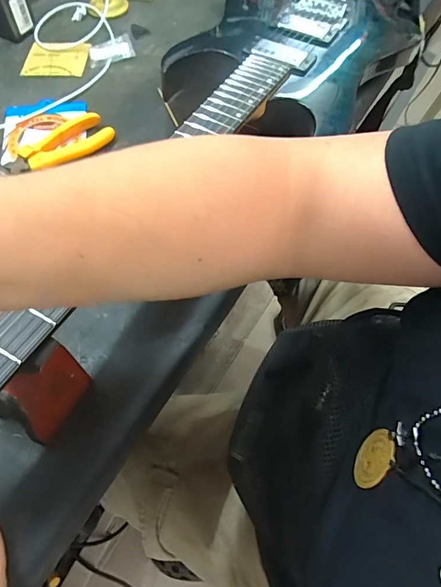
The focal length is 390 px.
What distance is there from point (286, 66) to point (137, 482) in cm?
57.4

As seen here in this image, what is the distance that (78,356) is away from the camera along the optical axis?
383mm

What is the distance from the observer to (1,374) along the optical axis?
0.266m

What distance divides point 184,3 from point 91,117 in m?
0.348

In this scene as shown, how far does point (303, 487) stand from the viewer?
1.111 ft

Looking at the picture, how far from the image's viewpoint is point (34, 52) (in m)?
0.611

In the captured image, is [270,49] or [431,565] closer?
[431,565]

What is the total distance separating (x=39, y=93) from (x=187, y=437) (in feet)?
1.795

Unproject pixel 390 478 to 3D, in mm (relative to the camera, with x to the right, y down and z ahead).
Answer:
(111, 121, 271)

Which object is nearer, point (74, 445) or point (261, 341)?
point (74, 445)

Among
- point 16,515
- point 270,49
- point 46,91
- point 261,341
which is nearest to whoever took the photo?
point 16,515

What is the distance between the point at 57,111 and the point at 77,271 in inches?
17.47

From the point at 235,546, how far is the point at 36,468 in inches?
10.72

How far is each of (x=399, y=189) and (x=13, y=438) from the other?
14.19 inches

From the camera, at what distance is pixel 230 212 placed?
24.0 centimetres

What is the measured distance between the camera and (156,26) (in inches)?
25.31

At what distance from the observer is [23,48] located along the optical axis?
0.619 meters

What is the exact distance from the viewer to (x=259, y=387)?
420 millimetres

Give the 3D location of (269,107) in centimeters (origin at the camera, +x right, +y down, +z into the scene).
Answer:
(5.7, -22.1, 45.6)

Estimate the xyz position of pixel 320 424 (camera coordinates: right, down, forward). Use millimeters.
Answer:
(85, 111, 345)

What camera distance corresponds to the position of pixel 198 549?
0.494 m

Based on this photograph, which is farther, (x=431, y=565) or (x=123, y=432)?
(x=123, y=432)

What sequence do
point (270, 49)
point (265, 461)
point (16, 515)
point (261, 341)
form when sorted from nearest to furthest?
point (16, 515), point (265, 461), point (270, 49), point (261, 341)
